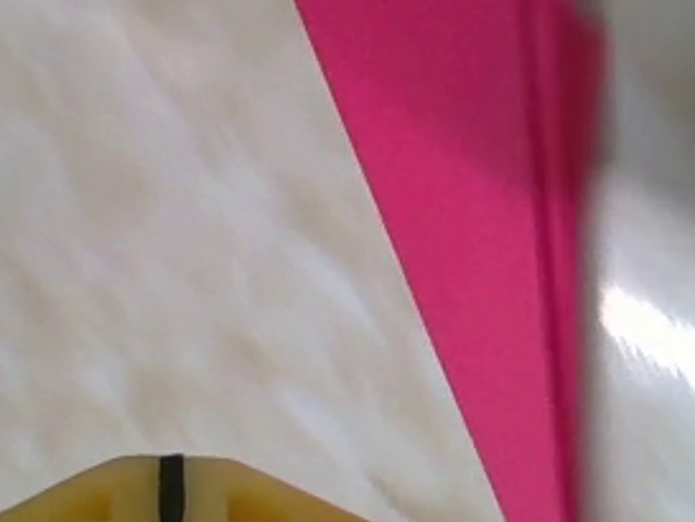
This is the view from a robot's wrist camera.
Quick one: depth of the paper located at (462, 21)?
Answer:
Depth: 0.138 metres.
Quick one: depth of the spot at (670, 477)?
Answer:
Depth: 0.141 metres.
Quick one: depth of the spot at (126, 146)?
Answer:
Depth: 0.179 metres.
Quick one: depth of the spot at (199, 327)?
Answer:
Depth: 0.181 metres.
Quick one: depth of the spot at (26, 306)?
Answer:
Depth: 0.208 metres.
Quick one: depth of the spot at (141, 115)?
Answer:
Depth: 0.175 metres.
